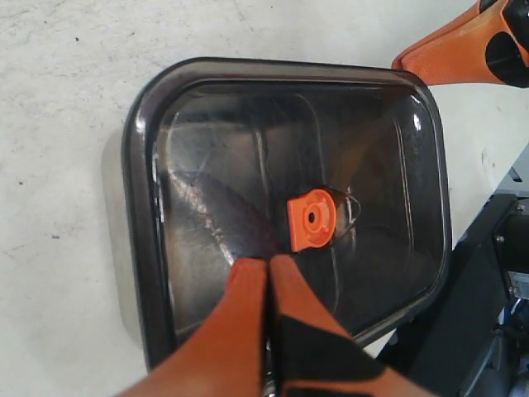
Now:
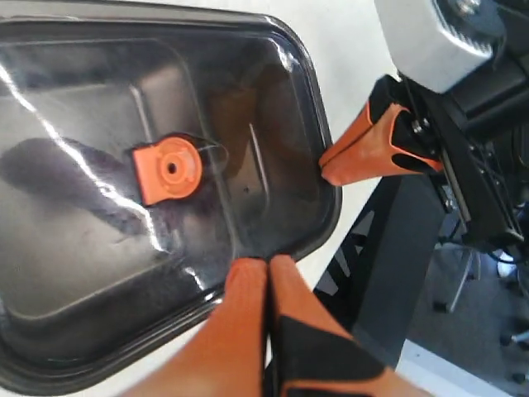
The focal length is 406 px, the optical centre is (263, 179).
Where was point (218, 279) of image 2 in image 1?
hidden
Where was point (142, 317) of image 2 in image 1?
hidden
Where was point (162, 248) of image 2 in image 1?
hidden
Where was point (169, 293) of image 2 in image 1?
hidden
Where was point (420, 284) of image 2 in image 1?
[468, 367]
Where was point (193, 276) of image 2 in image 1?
hidden
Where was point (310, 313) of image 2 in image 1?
on the gripper
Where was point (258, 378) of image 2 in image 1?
on the gripper
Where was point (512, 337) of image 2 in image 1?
out of view
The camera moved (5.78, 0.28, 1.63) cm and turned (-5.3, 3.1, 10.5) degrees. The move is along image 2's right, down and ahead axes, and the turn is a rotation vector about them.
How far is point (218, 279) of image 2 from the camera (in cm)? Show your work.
Match in image 1: hidden, so can't triangulate
Depth ~ 28.6 cm
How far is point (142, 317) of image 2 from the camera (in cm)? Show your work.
Match in image 1: hidden, so can't triangulate
Depth ~ 24.6 cm
